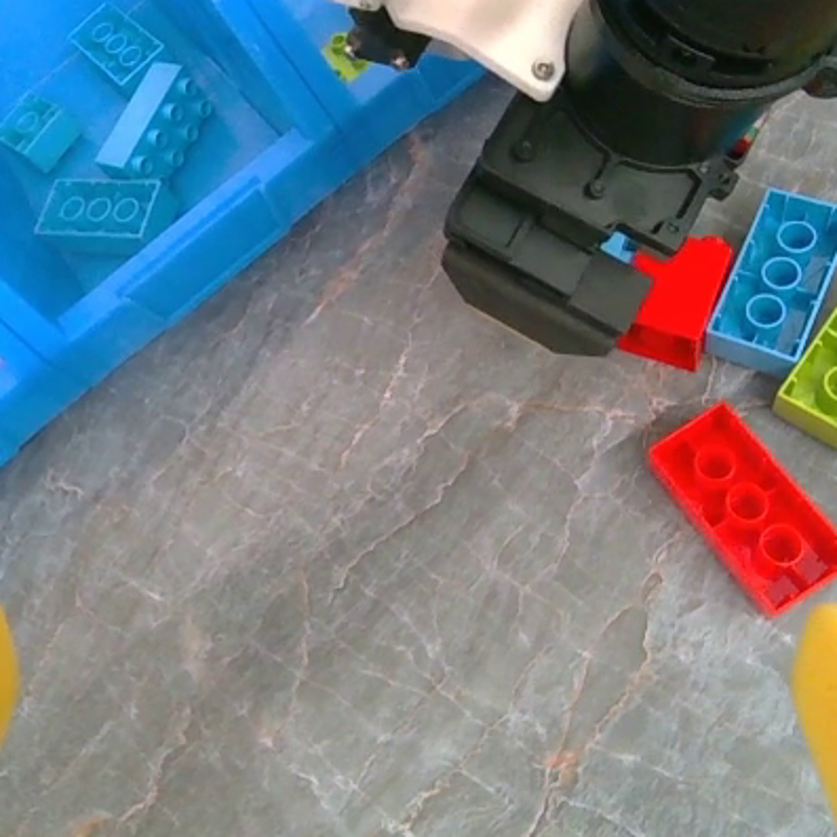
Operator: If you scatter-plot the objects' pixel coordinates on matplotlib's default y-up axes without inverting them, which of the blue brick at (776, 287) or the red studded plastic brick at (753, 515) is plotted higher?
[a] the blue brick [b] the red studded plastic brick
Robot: [b]
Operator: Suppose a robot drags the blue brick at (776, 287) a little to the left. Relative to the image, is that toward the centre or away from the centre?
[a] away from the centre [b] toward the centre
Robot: [b]
